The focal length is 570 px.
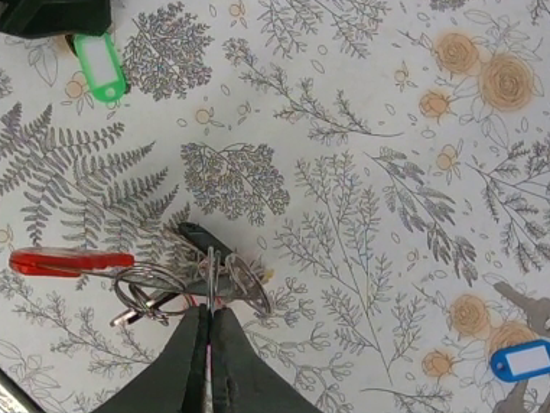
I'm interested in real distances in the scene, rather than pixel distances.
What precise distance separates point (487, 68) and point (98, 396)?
1.105 feet

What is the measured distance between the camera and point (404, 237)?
1.265 feet

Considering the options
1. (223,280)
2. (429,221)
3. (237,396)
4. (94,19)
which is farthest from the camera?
(429,221)

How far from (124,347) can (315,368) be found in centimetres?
12.3

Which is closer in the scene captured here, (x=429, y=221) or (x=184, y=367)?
(x=184, y=367)

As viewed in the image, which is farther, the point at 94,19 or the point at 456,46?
the point at 456,46

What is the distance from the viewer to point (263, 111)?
1.214 feet

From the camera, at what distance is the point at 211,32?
36.6 centimetres

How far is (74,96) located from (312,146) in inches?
6.07

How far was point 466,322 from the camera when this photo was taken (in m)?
0.39

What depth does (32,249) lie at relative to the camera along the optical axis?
32.7cm

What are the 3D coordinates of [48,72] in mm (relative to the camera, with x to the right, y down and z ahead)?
(-140, -82, 341)

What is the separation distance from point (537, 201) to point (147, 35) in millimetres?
285

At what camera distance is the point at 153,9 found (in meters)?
0.36

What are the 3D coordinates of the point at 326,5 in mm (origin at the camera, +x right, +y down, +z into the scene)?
(33, -132, 385)

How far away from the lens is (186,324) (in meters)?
0.12

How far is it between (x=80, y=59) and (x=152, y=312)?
0.16m

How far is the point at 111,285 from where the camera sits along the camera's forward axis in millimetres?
339

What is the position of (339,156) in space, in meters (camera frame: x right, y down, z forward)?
(0.041, -0.032, 0.379)

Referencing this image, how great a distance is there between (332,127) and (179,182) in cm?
10.7

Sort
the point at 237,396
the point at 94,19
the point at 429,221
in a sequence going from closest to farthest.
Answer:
1. the point at 237,396
2. the point at 94,19
3. the point at 429,221

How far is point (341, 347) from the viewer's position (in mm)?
370
